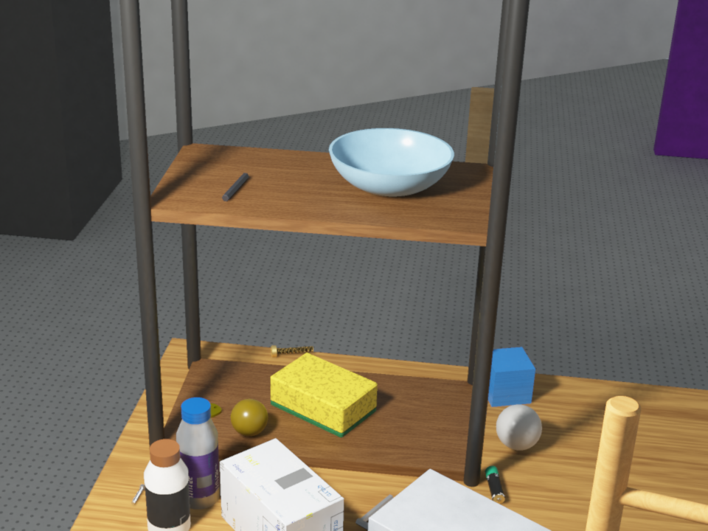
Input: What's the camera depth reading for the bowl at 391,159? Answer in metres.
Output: From the look of it, the bowl at 391,159 is 1.25 m from the camera.
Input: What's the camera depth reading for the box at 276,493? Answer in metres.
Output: From the look of it, the box at 276,493 is 1.12 m from the camera.
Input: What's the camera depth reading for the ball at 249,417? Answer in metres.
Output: From the look of it, the ball at 249,417 is 1.27 m from the camera.
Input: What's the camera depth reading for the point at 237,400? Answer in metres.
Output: From the look of it, the point at 237,400 is 1.36 m from the camera.
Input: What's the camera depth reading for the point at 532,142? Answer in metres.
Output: From the look of it, the point at 532,142 is 4.52 m from the camera.
